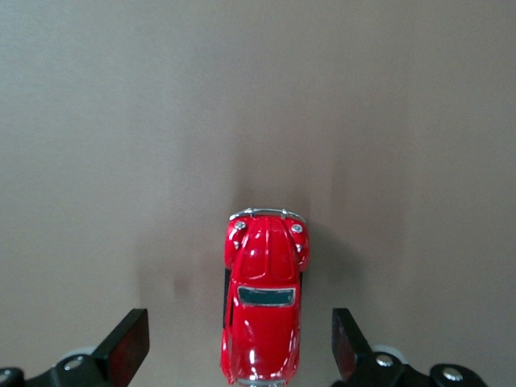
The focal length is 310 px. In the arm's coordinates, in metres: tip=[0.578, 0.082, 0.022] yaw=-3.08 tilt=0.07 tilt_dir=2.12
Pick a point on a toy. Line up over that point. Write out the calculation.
Toy: at (264, 302)
Going straight down, the gripper lands at: (240, 315)
Offset right in the picture: about 0.012 m
Offset up in the picture: about 0.013 m
Picture right, in the arm's axes = (cos(yaw), sin(yaw)) = (cos(-3.08), sin(-3.08)) = (-0.998, -0.062)
Picture up, in the arm's axes = (-sin(yaw), cos(yaw)) = (0.062, -0.998)
Move = offset right * picture right + offset up * picture up = 0.012 * (-0.998, -0.062) + 0.013 * (0.062, -0.998) = (-0.011, -0.014) m
Target = tip + move = (0.578, 0.082) + (-0.011, -0.014) = (0.567, 0.068) m
Length of the move = sqrt((-0.011)^2 + (-0.014)^2) = 0.018 m
Lined up to begin with (within 0.02 m)? 0.018 < 0.02, so yes
